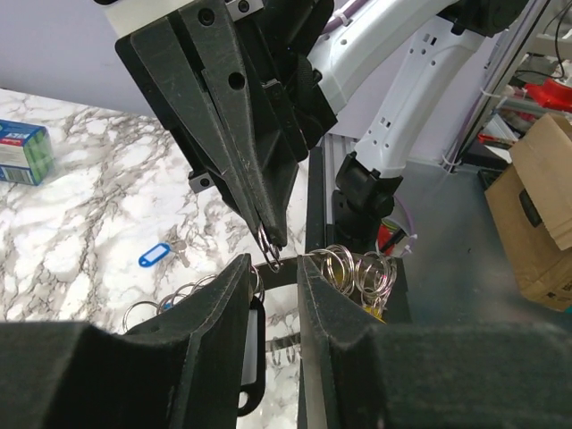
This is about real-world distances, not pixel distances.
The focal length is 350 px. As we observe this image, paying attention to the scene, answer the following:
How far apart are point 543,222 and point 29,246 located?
2.409ft

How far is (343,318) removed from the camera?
3.18 inches

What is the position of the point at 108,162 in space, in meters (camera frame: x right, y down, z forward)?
(-0.324, -0.102, 0.626)

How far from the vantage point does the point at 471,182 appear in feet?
2.58

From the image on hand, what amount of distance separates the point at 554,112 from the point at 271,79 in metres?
1.36

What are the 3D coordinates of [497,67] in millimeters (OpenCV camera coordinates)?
(400, -290, 662)

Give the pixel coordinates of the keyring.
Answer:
(269, 251)

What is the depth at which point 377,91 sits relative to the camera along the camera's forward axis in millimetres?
740

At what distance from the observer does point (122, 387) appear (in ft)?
0.14

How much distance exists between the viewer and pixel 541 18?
586 millimetres

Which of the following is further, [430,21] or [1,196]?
[1,196]

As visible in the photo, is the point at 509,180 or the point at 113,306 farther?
the point at 509,180

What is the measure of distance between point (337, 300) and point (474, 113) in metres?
0.77

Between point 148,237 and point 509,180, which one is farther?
point 509,180

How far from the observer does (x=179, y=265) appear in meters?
0.50

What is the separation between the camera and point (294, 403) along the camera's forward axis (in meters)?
0.39

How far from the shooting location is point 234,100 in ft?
0.54

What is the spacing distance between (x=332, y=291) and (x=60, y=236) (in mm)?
520
